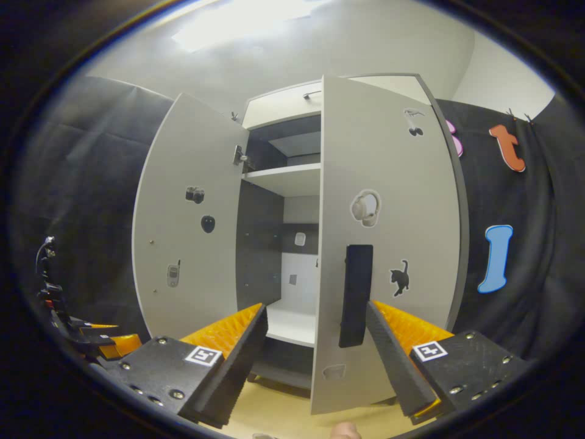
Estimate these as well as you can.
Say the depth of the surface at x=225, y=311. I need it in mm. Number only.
388

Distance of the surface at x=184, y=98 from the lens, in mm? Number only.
270

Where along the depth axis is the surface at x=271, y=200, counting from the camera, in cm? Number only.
65.7

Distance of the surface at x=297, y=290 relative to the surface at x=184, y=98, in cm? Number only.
75.8

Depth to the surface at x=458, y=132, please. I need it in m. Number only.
0.496

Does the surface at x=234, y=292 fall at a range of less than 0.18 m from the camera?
No.

